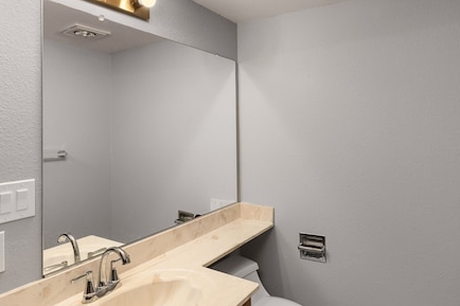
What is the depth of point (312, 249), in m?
2.021
